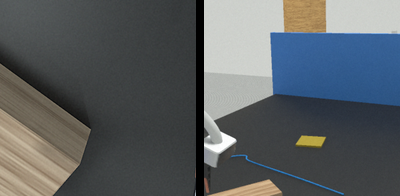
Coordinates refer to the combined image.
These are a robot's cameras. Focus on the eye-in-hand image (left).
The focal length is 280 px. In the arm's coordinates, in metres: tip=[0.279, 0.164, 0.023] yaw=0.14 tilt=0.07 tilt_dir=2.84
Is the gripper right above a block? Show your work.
Block: pixel (0, 125)
Where the gripper would land: (106, 110)
Gap right in the image ≈ -0.048 m
Gap up in the image ≈ 0.009 m, after correcting for the viewing angle (in raw pixels, the point is below the landing spot)
Image right, in the arm's axes = (cos(yaw), sin(yaw)) = (cos(0.14), sin(0.14)) = (0.990, 0.140)
Image up, in the arm's axes = (-sin(yaw), cos(yaw)) = (-0.140, 0.990)
Move = gap right × image right + gap up × image up = -0.048 × (0.990, 0.140) + 0.009 × (-0.140, 0.990) = (-0.049, 0.002) m
Target = tip + move = (0.279, 0.164) + (-0.049, 0.002) = (0.230, 0.166) m
Length of the move = √((-0.049)² + 0.002²) = 0.049 m
Lined up (within 0.02 m)? 0.049 ≥ 0.02, so no
